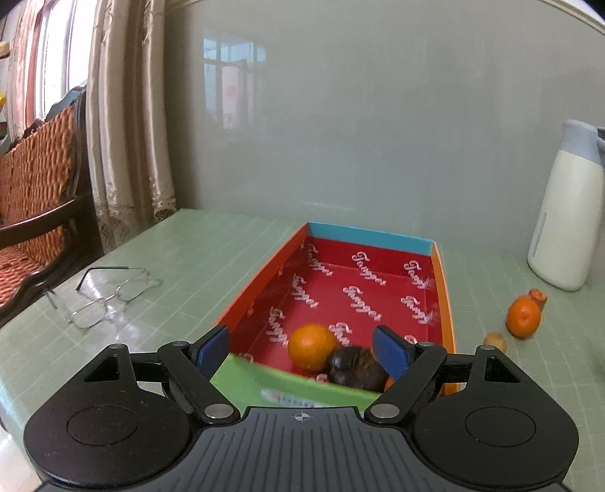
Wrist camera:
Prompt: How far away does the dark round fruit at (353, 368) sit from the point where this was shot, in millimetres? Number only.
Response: 190

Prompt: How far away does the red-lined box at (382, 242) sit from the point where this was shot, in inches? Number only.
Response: 13.4

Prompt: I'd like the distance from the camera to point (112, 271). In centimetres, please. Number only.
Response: 35.0

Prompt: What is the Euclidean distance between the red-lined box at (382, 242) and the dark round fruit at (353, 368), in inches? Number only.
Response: 7.5

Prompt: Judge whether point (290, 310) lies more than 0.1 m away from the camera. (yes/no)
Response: yes

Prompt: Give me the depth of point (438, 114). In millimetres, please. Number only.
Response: 389

